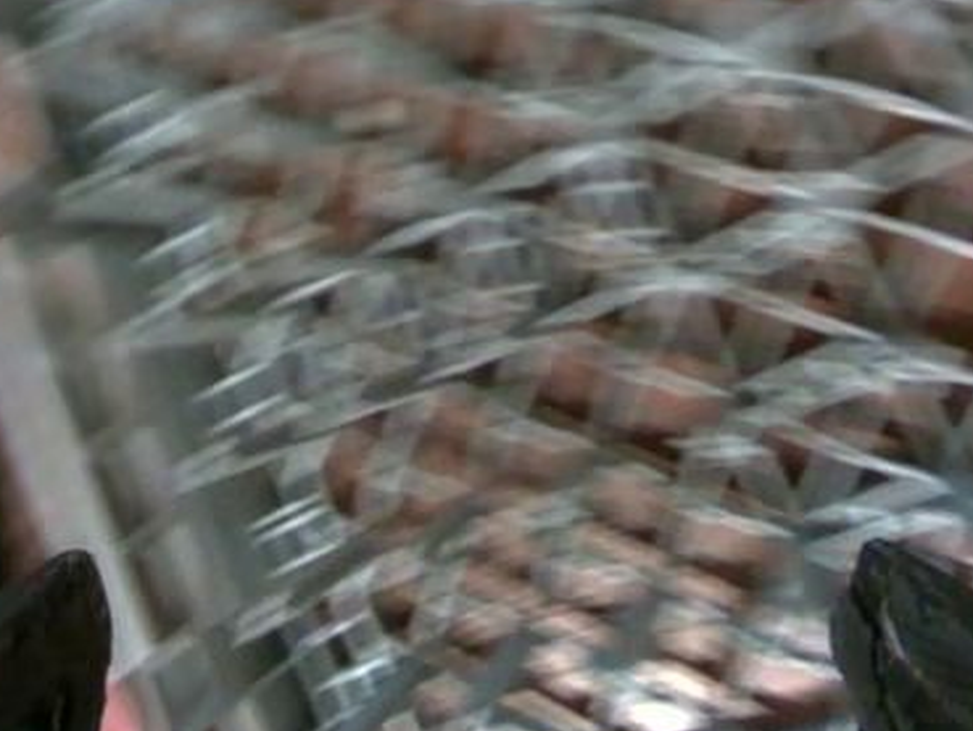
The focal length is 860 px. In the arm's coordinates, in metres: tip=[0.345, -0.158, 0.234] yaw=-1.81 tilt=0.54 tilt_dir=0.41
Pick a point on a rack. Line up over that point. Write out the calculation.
Rack: pixel (626, 368)
Where the gripper would land: (680, 399)
Error right in the picture ≈ -0.019 m
Error up in the picture ≈ 0.011 m
Picture right, in the arm's axes = (cos(yaw), sin(yaw)) = (cos(-1.81), sin(-1.81)) = (-0.237, -0.972)
Picture up, in the arm's axes = (-sin(yaw), cos(yaw)) = (0.972, -0.237)
Move = error right × picture right + error up × picture up = -0.019 × (-0.237, -0.972) + 0.011 × (0.972, -0.237) = (0.015, 0.016) m
Goal = tip + move = (0.345, -0.158) + (0.015, 0.016) = (0.360, -0.142) m
Length of the move = √(0.015² + 0.016²) = 0.022 m
Lined up to begin with (within 0.02 m)? 0.022 ≥ 0.02, so no
